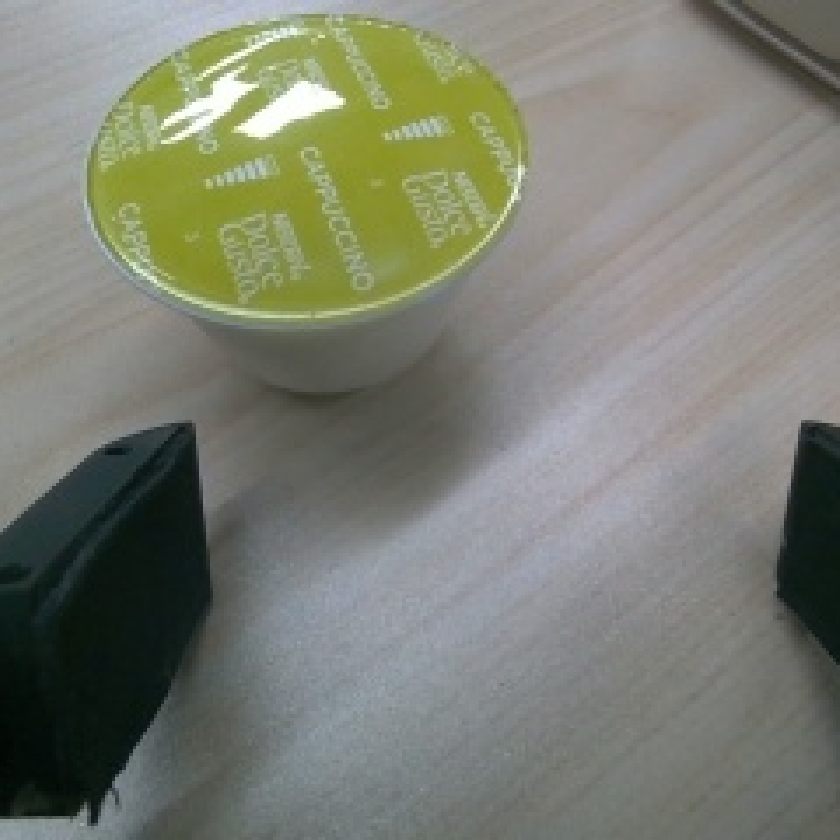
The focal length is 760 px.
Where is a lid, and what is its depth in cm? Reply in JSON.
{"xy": [309, 155], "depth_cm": 9.3}
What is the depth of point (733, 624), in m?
0.104
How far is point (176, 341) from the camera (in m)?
0.126
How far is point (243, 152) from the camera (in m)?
0.094
